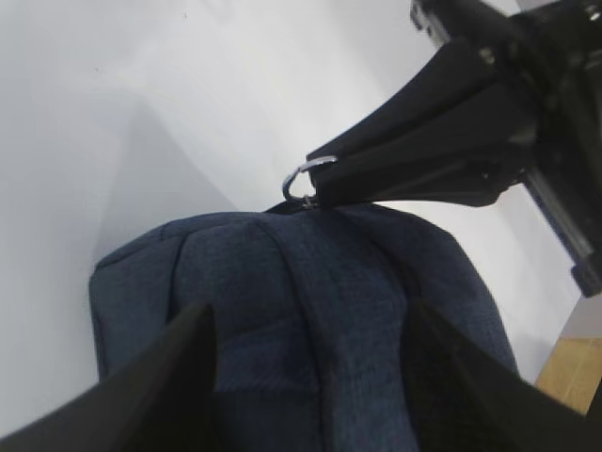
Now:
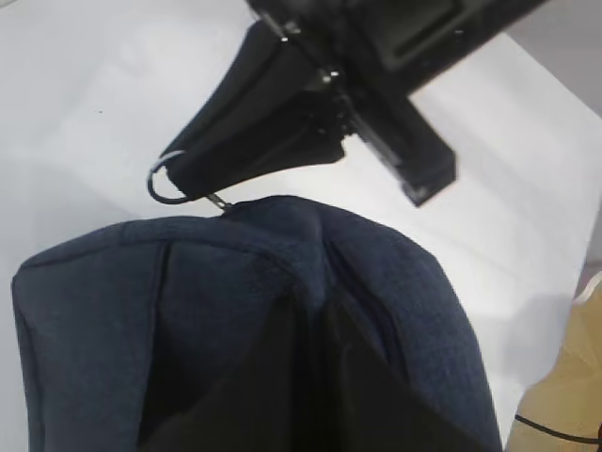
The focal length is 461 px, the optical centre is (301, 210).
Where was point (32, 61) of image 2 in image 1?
out of view
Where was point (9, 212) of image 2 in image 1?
[58, 64]
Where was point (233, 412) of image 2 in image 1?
on the gripper
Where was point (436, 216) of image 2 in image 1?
[471, 216]
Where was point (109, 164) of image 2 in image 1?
[175, 49]
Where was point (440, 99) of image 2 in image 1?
hidden
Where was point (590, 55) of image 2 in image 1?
out of view
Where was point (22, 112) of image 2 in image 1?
out of view
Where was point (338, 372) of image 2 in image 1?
on the gripper
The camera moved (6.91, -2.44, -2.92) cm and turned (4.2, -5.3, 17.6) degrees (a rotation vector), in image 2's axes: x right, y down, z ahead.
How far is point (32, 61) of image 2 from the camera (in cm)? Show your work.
Match in image 1: out of view, so can't triangulate
Depth by eye ≈ 38.5 cm
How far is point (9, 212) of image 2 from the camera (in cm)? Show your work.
Match in image 1: (58, 64)
Lens distortion: small
Corrected for the turn = (58, 64) rotated by (-4.2, 5.3, -17.6) degrees = (87, 174)
Shift in x = 87 - 9 = 78 px
Pixels from centre = 87 - 301 = -214 px
Depth = (focal length · move right - pixels from centre · move ahead) / shift = (461 · 6.91 - (-214) · (-2.92)) / 78 = (3185.51 - 624.88) / 78 = 2560.63 / 78 = 32.8 cm
